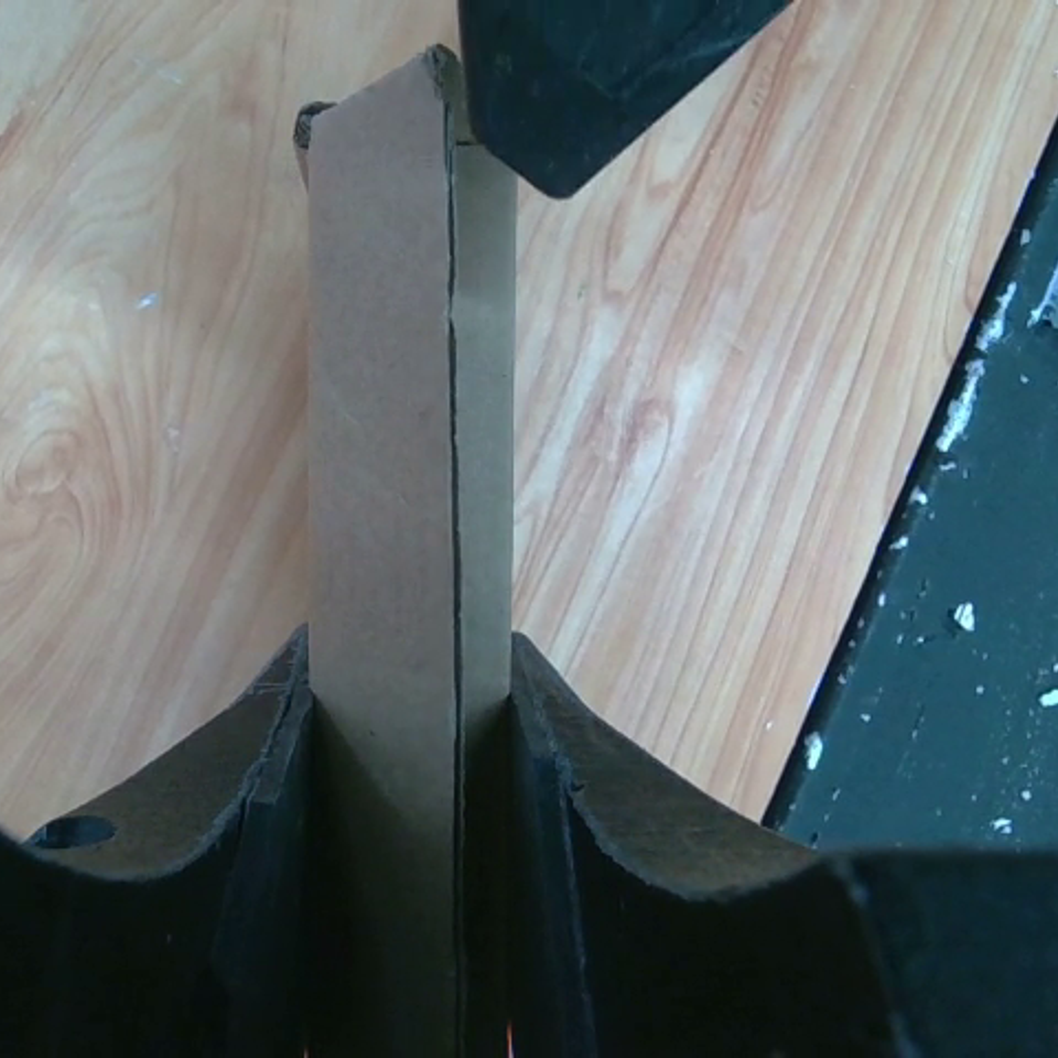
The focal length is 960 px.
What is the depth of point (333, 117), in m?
0.104
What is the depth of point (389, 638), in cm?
10.2
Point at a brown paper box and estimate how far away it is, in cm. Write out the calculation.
Pixel: (408, 188)
Endpoints: (313, 554), (509, 552)
Apparent span = √((509 − 313)² + (554 − 552)²) = 196 px
Actual span ≈ 2.2 cm
Distance from the camera = focal length × actual span ÷ apparent span = 960 × 2.2 ÷ 196 = 10.8 cm
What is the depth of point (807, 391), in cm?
20.1
